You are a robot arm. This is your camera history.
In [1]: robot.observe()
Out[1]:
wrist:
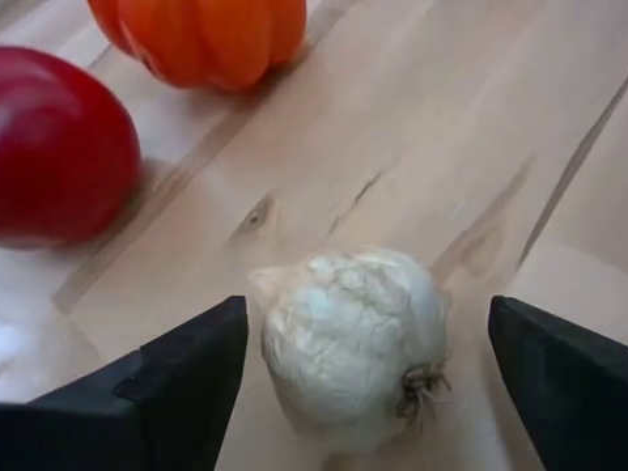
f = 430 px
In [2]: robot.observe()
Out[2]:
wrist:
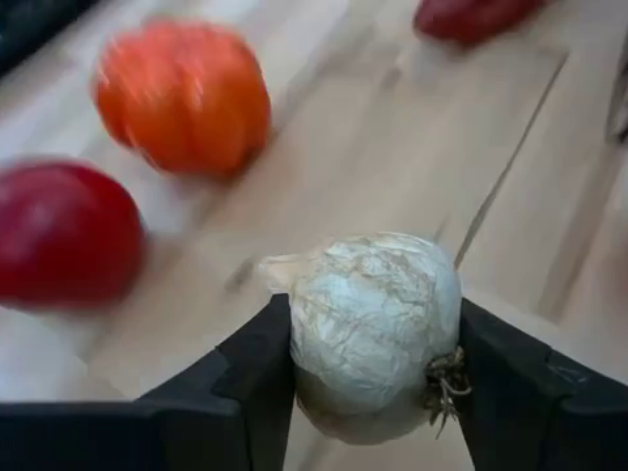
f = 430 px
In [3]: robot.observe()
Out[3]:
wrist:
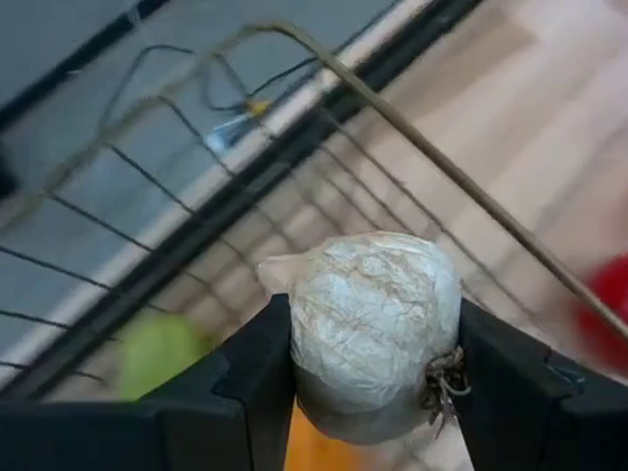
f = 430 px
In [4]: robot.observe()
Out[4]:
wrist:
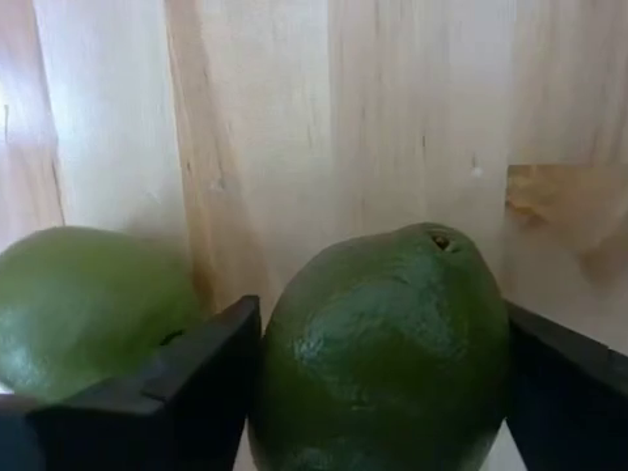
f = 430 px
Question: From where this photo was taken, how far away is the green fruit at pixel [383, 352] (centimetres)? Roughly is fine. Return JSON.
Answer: {"value_cm": 8}

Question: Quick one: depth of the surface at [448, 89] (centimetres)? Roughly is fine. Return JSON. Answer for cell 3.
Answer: {"value_cm": 28}

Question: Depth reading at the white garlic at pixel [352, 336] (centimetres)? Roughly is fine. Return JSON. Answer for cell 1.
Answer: {"value_cm": 8}

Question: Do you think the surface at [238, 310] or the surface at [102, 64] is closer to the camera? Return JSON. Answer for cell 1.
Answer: {"value": "surface at [238, 310]"}

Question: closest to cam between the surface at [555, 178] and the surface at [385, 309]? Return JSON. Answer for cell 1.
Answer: {"value": "surface at [385, 309]"}

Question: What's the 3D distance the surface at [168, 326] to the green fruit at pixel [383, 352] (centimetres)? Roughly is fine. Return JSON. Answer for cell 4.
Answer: {"value_cm": 6}

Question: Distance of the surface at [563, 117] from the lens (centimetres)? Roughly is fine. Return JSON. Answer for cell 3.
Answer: {"value_cm": 27}

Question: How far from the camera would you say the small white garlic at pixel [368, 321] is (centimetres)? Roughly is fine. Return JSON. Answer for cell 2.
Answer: {"value_cm": 8}

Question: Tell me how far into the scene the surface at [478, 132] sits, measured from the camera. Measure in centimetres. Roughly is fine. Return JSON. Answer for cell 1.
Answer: {"value_cm": 15}

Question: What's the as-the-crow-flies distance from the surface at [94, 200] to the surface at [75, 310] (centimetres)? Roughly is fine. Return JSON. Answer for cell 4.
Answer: {"value_cm": 4}

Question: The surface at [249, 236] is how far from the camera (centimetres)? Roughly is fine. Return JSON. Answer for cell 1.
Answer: {"value_cm": 15}

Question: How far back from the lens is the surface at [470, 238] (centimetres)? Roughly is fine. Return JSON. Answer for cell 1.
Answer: {"value_cm": 13}

